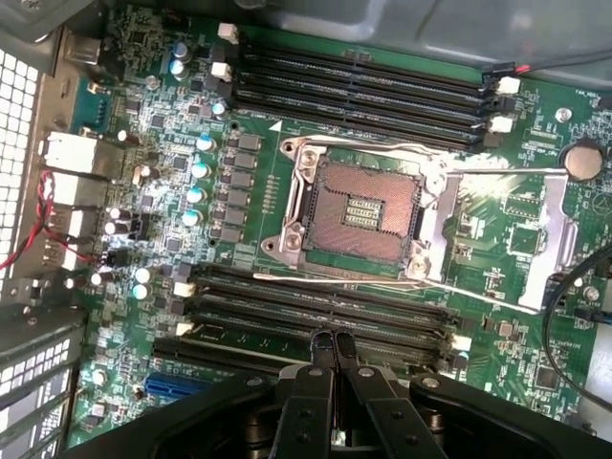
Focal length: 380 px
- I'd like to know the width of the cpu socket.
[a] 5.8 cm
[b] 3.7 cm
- a
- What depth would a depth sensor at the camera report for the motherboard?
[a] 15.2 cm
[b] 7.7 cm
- a
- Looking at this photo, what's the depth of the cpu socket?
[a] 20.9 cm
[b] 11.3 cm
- a
